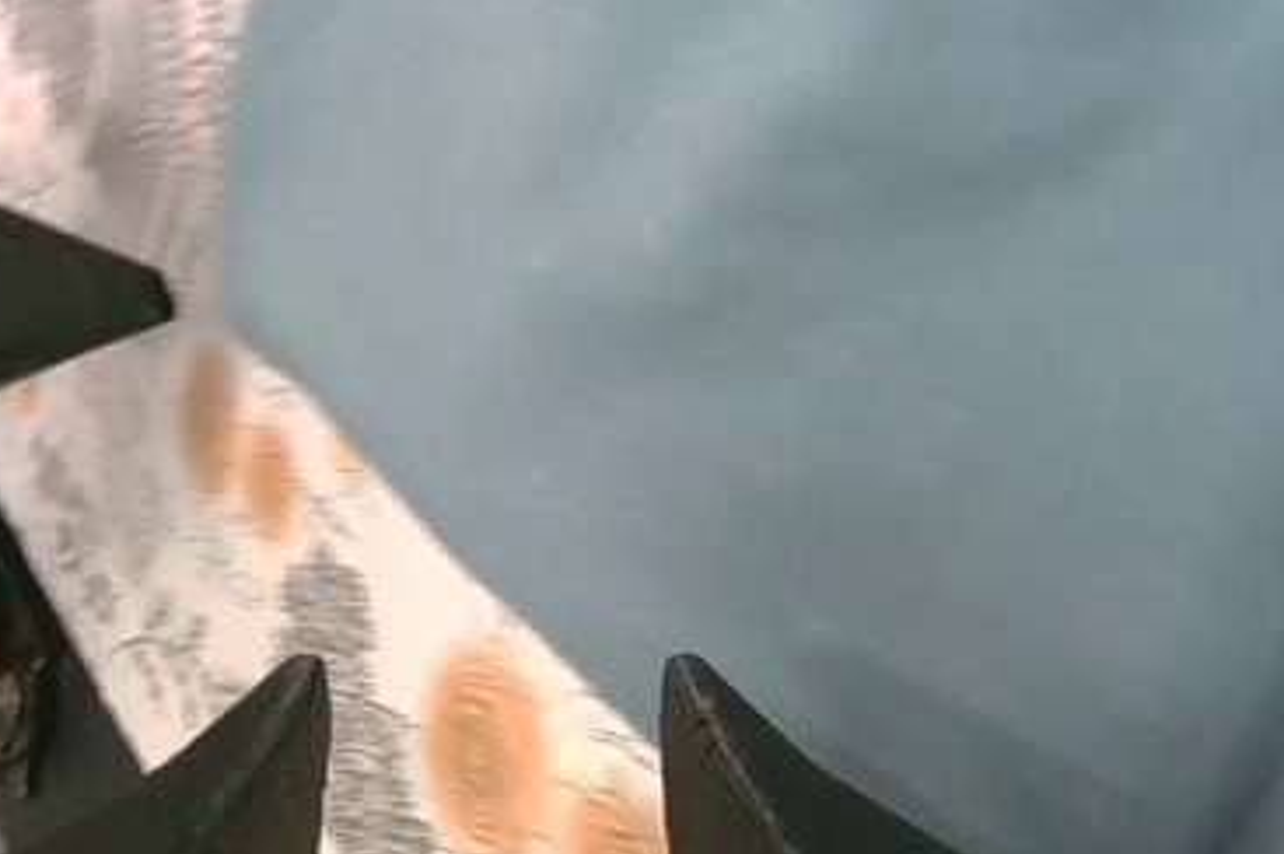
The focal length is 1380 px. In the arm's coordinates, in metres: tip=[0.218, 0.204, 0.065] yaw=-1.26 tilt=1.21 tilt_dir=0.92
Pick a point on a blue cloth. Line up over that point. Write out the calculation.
Blue cloth: at (928, 166)
Going straight down, the gripper lands at: (837, 654)
Offset right in the image ≈ 0.017 m
Offset up in the image ≈ 0.060 m
Image right, in the arm's axes = (cos(yaw), sin(yaw)) = (cos(-1.26), sin(-1.26)) = (0.306, -0.952)
Image up, in the arm's axes = (-sin(yaw), cos(yaw)) = (0.952, 0.306)
Move = offset right · image right + offset up · image up = 0.017 · (0.306, -0.952) + 0.060 · (0.952, 0.306) = (0.062, 0.002) m
Goal = tip + move = (0.218, 0.204) + (0.062, 0.002) = (0.280, 0.206) m
Distance to move = √(0.062² + 0.002²) = 0.062 m
Lined up before moving (within 0.02 m)? 0.062 ≥ 0.02, so no
